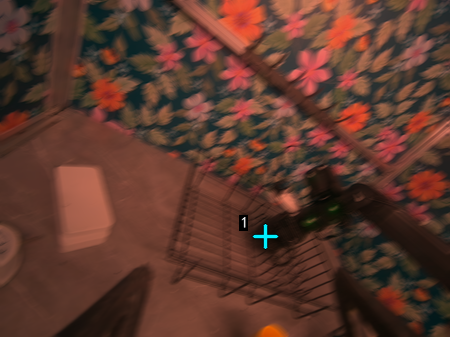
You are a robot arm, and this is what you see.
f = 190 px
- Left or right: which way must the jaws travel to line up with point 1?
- right
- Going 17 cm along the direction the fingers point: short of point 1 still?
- yes
